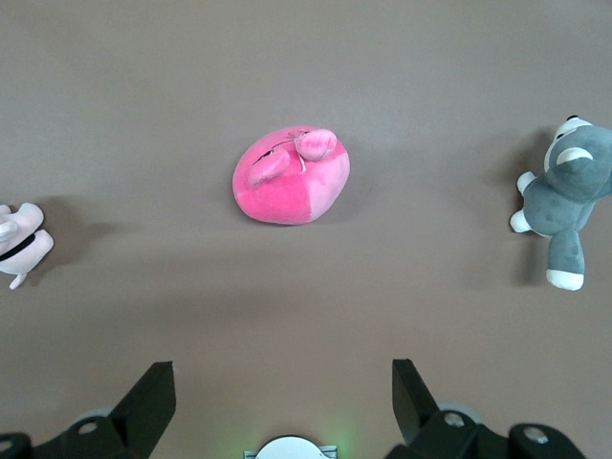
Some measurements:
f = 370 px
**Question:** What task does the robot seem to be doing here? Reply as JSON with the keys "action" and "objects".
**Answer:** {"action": "pick up", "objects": "plush toys"}

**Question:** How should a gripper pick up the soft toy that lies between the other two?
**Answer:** Gently squeeze its sides

**Question:** Is the separation between the table at (421, 268) and the camera under 140 cm? (yes/no)
**Answer:** Yes.

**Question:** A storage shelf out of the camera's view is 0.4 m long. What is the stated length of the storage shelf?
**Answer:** 0.4 m

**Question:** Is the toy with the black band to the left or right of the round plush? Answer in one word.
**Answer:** Left

